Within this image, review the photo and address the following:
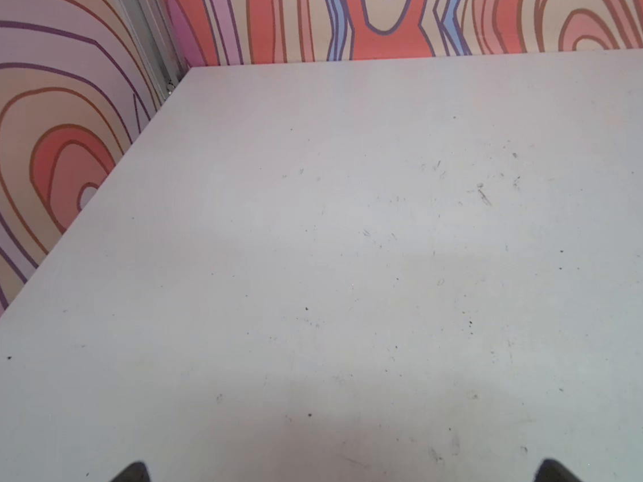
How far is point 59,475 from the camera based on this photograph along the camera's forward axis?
18.0 centimetres

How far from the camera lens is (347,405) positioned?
7.18 inches

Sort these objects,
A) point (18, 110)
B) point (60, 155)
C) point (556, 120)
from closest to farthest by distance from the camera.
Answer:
point (556, 120) < point (18, 110) < point (60, 155)

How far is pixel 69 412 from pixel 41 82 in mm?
285

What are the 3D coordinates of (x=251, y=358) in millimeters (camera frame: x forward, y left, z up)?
(207, 38, -60)

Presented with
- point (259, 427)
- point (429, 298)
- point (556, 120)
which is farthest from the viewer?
point (556, 120)

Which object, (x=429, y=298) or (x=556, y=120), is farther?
(x=556, y=120)

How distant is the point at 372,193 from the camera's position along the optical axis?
0.283 m

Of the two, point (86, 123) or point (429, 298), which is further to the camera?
point (86, 123)

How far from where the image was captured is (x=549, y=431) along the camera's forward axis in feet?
0.531

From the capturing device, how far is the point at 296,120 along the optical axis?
364mm

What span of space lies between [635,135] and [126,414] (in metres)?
0.385

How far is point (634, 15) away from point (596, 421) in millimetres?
414

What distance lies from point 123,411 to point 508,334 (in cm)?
20.4

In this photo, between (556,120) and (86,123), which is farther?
(86,123)

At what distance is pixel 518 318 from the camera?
0.200 meters

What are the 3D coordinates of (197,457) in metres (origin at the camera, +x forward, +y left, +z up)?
(0.176, 0.058, -0.096)

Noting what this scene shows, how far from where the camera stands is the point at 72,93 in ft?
1.266

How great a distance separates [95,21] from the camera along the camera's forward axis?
413 mm

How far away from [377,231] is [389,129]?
11.6cm

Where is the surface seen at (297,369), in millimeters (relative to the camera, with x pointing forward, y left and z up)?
(199, 12, -64)

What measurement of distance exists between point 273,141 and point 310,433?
240 mm

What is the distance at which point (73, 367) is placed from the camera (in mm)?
219
